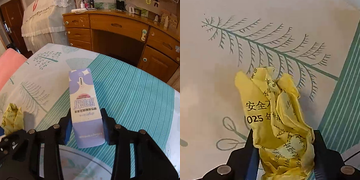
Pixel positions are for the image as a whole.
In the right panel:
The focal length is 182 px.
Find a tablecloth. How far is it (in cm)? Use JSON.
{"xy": [181, 53], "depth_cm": 15.9}
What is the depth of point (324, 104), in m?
0.148
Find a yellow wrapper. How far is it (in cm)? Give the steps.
Location: (277, 125)
Edges: (253, 132), (303, 119)
Size in pixels = √((303 − 253)² + (132 − 119)²) = 52 px
True size ≈ 2.9 cm
Distance = focal length × true size ÷ size in pixels = 182 × 2.9 ÷ 52 = 10.1 cm
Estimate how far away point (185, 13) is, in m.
0.177
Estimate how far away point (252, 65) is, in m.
0.157
